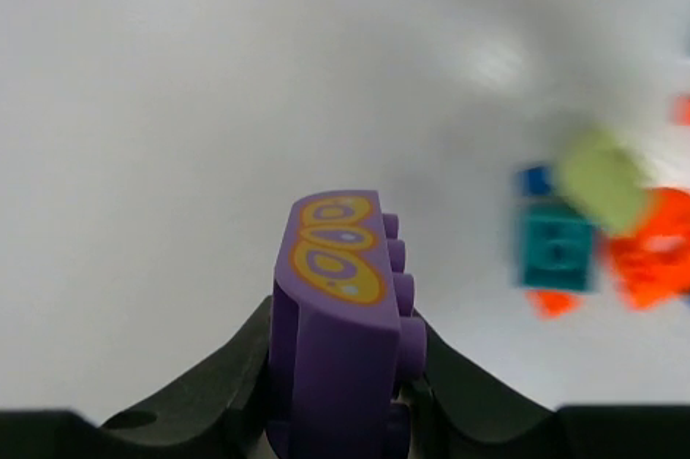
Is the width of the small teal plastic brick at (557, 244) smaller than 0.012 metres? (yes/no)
No.

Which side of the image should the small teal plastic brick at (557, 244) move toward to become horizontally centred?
Left.

